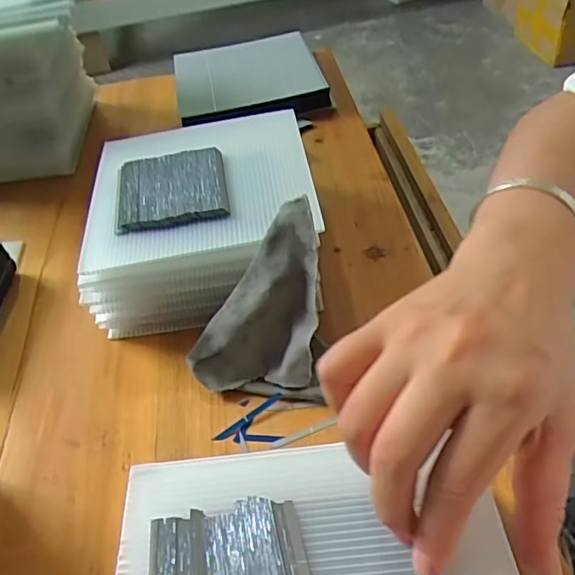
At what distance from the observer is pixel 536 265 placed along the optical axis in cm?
24.2

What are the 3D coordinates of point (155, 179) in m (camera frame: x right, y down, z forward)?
(-0.097, -0.079, 0.402)

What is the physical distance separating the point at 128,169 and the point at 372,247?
19.7cm

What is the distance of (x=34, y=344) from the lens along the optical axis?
1.331 feet

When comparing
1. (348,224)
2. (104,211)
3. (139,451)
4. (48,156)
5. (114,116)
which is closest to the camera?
(139,451)

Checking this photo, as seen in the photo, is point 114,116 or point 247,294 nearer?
point 247,294

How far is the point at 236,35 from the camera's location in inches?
93.41

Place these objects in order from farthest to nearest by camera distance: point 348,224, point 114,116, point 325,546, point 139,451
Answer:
1. point 114,116
2. point 348,224
3. point 139,451
4. point 325,546

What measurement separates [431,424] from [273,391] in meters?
0.167

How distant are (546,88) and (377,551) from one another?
188.6cm

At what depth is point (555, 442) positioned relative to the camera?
21.7 cm

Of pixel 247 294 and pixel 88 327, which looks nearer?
pixel 247 294

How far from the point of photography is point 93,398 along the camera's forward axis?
36.7cm

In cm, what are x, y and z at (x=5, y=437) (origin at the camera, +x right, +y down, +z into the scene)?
(-18.0, 9.6, 35.2)

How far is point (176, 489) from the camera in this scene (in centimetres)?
25.5

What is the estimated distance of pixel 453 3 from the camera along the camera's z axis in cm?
194.6

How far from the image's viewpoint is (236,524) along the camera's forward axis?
0.235 metres

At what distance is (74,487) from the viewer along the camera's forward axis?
325mm

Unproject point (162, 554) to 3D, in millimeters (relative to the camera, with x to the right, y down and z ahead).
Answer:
(-53, 113, 234)

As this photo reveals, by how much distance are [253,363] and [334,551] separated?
0.483ft

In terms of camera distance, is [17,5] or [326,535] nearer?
[326,535]

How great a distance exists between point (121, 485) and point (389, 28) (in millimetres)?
1936

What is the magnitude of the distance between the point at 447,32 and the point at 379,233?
1737 mm
